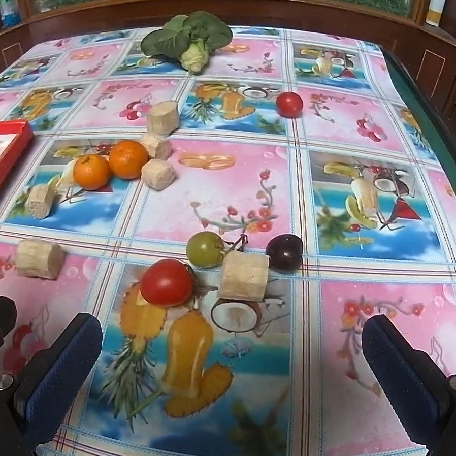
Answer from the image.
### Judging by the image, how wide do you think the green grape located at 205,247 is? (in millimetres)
25 millimetres.

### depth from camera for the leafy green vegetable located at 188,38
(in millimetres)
384 millimetres.

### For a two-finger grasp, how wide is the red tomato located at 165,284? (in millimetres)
34 millimetres.

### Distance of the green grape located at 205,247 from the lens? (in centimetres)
20.4 centimetres.

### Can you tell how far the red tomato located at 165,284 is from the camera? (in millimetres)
185 millimetres.

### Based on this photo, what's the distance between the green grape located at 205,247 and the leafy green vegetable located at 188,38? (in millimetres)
334 millimetres.

